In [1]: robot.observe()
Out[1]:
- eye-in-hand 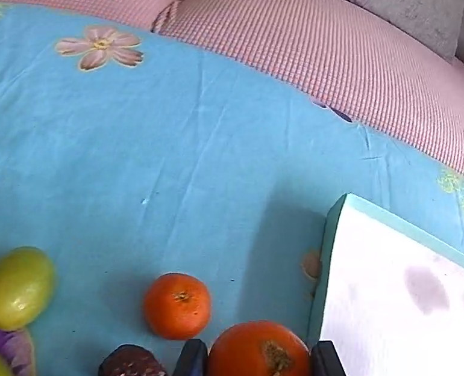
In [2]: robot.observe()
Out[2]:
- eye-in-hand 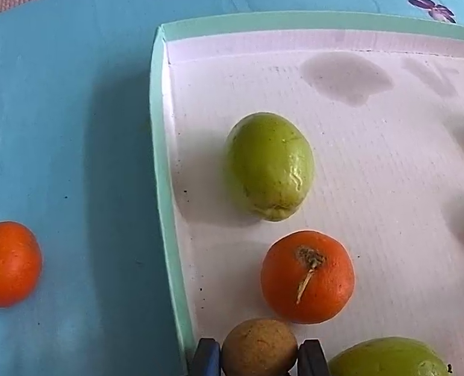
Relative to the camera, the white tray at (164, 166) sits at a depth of 0.158 m.
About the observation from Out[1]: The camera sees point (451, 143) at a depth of 0.480 m.
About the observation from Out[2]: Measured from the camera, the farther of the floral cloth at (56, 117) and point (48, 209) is the floral cloth at (56, 117).
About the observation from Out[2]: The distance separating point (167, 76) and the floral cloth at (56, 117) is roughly 0.073 m.
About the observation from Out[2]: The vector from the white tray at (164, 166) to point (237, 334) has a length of 0.079 m.
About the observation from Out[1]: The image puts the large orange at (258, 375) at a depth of 0.097 m.
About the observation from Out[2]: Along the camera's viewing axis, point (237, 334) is 0.114 m out.
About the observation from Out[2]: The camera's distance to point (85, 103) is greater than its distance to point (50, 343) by 0.073 m.
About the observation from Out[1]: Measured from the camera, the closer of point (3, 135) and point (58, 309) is point (58, 309).
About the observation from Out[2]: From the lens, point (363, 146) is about 0.191 m away.
